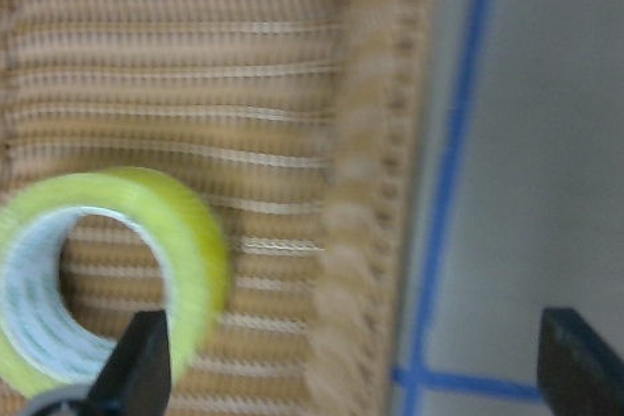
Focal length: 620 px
**Horizontal and vertical move so the jaws point at the tape (centimeters)?**
Correction is 14.0 centimeters to the left and 6.0 centimeters down.

**Robot, how far forward along the gripper's axis is the tape from your fingertips (centimeters)?**
Estimated 10.5 centimeters.

